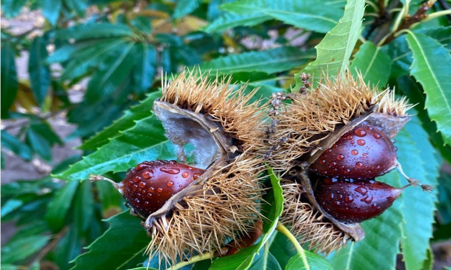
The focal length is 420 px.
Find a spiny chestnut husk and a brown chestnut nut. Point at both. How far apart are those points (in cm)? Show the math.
Spiny chestnut husk: at (208, 172), depth: about 14.8 cm
Brown chestnut nut: at (354, 198), depth: about 15.2 cm
Gap across the image: about 5.3 cm
Depth gap = 15.2 - 14.8 = 0.4 cm
Straight-line distance = sqrt(gap across the image^2 + depth gap^2) = sqrt(5.3^2 + 0.4^2) = 5.3 cm
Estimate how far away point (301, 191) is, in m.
0.159
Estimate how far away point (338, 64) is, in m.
0.162
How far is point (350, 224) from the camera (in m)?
0.159
